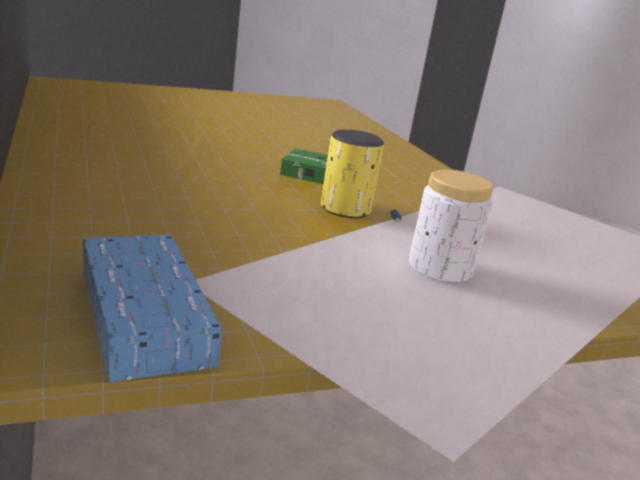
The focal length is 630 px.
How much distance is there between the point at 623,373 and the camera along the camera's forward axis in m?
2.050

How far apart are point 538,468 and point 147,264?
1.336 metres

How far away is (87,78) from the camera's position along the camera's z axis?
3.569 meters

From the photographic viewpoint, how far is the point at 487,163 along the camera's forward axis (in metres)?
3.812

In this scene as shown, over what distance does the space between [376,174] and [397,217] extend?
0.070 m

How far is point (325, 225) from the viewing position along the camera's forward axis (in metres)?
0.841

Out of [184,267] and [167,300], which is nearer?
[167,300]

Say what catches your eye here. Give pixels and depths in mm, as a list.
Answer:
- box [304,165]: 997 mm
- jar [451,226]: 696 mm

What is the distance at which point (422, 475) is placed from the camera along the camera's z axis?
1490 millimetres

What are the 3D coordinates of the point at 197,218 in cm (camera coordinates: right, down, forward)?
(-15.6, -2.7, 79.9)

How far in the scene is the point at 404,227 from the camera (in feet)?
2.873

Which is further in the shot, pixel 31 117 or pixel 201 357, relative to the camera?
pixel 31 117

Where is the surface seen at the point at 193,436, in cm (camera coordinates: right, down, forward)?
(-30.3, 47.0, 149.8)

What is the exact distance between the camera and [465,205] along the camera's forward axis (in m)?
0.687

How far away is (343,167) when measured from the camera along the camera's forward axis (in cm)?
84.9

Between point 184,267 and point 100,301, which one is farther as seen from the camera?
point 184,267

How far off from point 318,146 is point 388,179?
19.6 centimetres

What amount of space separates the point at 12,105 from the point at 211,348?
696mm
